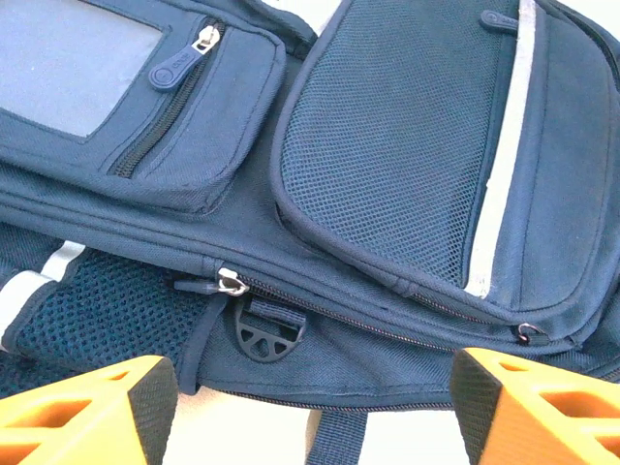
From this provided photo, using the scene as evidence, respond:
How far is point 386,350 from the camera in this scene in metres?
0.156

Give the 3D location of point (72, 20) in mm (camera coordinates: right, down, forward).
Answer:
(-120, -107, 191)

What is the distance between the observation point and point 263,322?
0.156m

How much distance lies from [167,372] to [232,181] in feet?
0.300

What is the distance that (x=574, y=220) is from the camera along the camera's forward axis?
0.174 metres

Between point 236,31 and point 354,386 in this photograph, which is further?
point 236,31

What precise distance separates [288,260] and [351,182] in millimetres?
42

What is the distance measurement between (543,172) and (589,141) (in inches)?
1.72

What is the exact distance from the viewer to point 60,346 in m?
0.139

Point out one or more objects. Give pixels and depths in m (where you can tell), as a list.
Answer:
- mesh pocket (387, 146)
- black plastic buckle (263, 334): 0.154 m

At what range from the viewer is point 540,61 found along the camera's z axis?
0.220 meters

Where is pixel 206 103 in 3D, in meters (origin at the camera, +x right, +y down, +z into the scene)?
(-0.047, -0.060, 0.178)

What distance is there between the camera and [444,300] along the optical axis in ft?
0.470

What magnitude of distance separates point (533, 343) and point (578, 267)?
0.041 meters

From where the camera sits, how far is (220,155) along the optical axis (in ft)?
0.529

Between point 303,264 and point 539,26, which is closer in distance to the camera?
point 303,264

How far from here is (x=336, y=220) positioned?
0.483ft

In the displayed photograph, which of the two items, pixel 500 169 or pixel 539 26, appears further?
pixel 539 26
